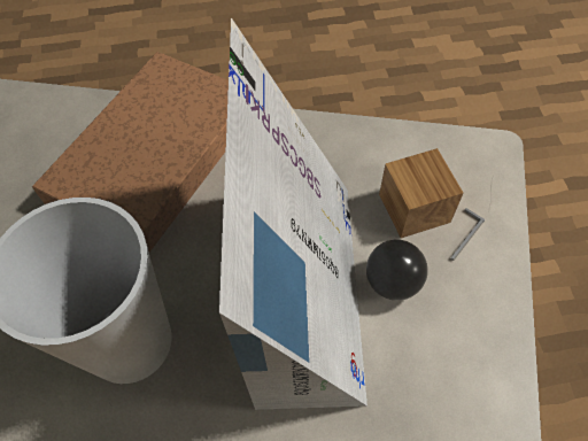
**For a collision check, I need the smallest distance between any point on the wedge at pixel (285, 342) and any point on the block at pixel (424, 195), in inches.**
0.9in

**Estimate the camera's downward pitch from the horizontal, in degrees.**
60 degrees

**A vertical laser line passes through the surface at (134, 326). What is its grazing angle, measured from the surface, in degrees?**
6 degrees

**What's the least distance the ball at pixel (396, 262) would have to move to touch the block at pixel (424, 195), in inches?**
0.6in

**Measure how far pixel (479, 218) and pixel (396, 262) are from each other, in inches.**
3.7in

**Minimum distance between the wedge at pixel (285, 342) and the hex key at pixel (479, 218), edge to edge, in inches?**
2.6in

